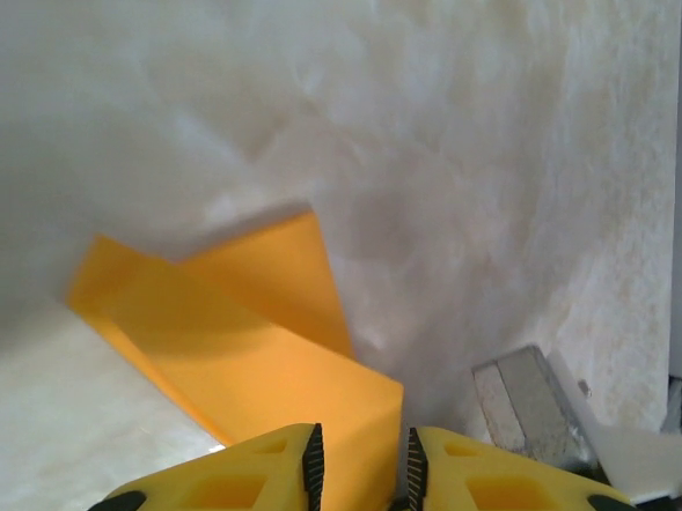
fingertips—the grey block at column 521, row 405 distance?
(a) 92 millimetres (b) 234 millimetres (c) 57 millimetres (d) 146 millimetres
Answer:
c
